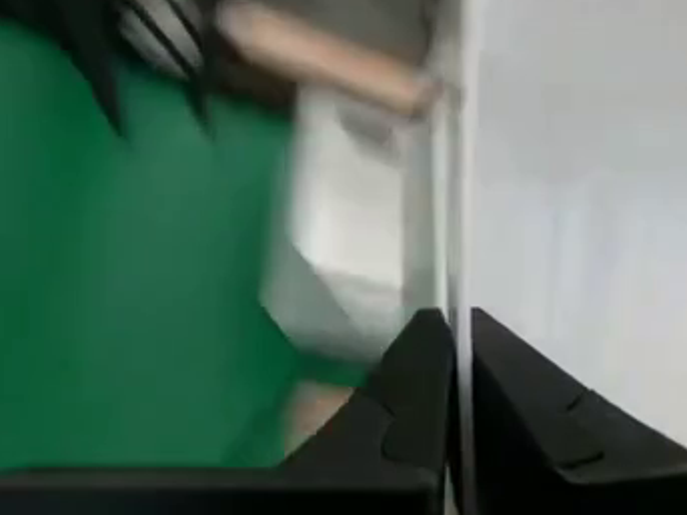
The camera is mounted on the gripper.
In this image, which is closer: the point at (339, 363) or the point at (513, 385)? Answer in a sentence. It looks like the point at (513, 385) is nearer.
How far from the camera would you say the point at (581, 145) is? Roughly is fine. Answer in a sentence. It's about 17 centimeters away.
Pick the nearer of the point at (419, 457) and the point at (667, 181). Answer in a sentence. The point at (419, 457) is nearer.
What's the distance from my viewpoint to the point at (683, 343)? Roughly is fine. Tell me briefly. Around 17 centimeters.
